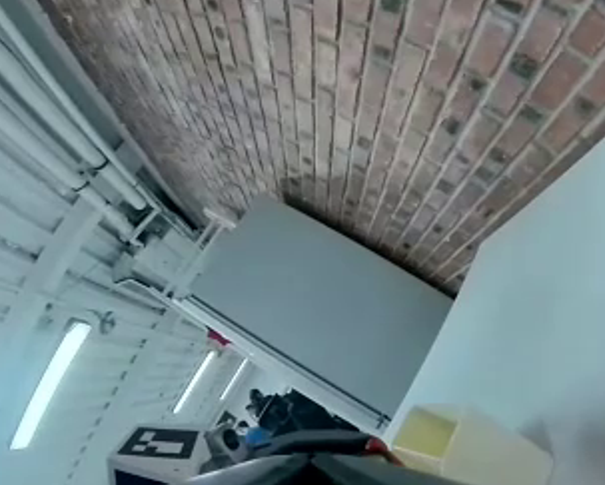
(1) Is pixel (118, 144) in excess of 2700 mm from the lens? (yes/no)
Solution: no
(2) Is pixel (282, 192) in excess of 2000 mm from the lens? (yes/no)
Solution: no
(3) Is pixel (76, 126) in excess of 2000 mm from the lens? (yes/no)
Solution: no
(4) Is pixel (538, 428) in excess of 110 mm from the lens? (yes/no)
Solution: yes
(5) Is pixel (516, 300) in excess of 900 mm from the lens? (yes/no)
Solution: no
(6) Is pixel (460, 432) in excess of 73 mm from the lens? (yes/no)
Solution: yes
